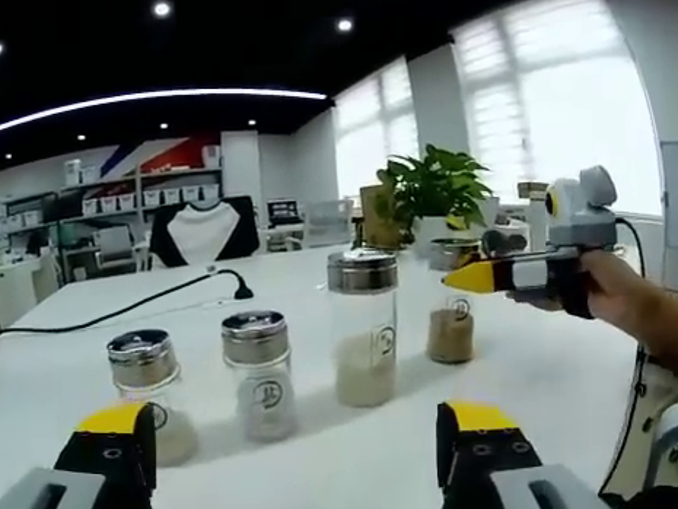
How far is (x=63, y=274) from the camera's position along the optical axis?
250.2 cm

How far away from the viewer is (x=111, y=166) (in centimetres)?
409.2

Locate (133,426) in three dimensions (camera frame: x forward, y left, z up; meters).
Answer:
(0.074, 0.068, -0.058)

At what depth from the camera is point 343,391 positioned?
237 millimetres

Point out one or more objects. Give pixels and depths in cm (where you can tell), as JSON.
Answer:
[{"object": "black cable", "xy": [69, 328]}, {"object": "potted plant", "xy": [432, 191], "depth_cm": 91.7}]

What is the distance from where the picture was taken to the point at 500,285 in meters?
0.24

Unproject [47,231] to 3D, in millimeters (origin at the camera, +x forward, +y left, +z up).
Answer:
(3259, 4654, 488)

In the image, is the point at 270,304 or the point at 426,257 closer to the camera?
the point at 270,304

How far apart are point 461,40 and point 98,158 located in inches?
221.96

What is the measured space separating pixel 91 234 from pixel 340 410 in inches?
215.95

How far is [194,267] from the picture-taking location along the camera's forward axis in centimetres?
98.6

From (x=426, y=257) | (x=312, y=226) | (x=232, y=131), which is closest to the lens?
(x=426, y=257)

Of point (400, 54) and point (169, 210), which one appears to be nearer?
point (169, 210)

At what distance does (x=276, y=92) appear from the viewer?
3651 millimetres

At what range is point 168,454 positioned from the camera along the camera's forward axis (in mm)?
149

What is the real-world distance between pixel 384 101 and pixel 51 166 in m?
5.36

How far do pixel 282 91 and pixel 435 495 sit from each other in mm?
4321

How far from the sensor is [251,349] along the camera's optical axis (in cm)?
17.9
